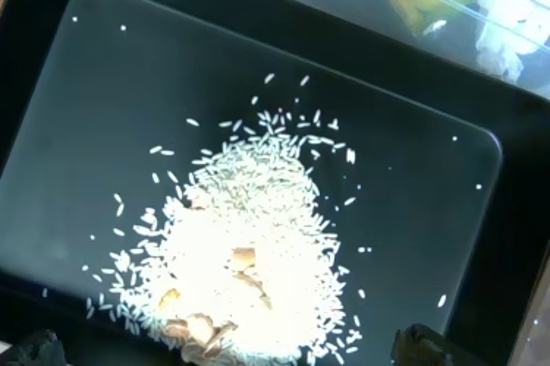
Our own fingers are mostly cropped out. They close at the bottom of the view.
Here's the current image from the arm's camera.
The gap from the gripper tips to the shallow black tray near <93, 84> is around 0.186 m.
